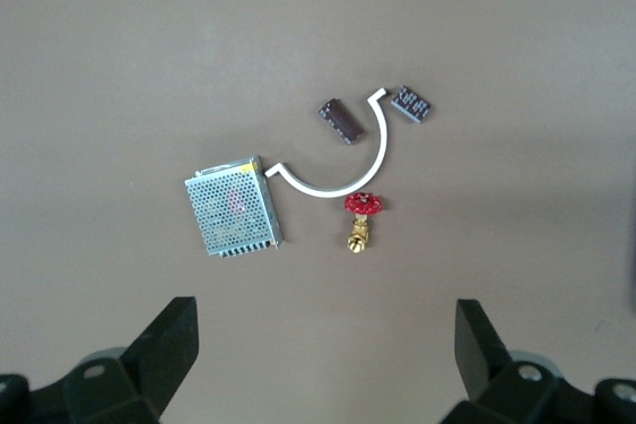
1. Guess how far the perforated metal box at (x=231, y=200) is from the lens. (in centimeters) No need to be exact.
approximately 59 centimeters
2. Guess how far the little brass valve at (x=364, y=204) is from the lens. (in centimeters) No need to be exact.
approximately 58 centimeters
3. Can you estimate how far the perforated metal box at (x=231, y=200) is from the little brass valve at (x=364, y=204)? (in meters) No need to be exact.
approximately 0.18 meters
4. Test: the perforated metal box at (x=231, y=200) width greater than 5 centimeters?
yes
